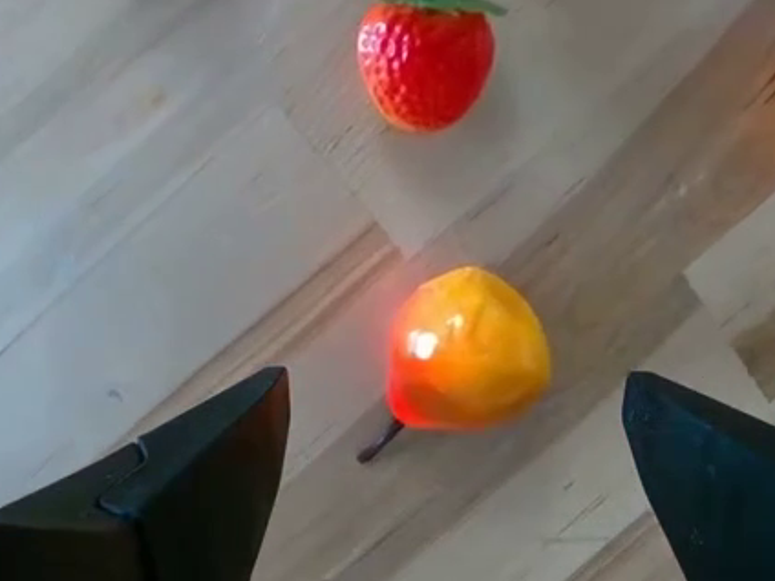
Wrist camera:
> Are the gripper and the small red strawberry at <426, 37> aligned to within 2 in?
no
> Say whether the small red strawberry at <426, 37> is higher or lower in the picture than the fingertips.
higher
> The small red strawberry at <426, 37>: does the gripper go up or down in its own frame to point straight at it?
up
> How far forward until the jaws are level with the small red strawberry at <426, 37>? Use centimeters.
around 1.7 cm
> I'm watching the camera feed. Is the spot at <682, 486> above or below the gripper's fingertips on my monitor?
below
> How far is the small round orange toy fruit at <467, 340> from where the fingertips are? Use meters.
around 0.013 m
